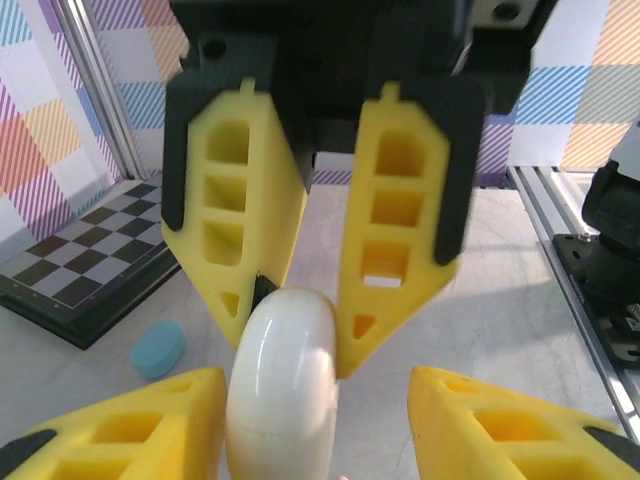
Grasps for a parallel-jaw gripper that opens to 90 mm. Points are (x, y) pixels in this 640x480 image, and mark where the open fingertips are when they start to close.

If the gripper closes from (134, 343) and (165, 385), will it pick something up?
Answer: Yes

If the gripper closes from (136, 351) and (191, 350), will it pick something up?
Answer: Yes

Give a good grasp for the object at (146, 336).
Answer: [[116, 361], [190, 375]]

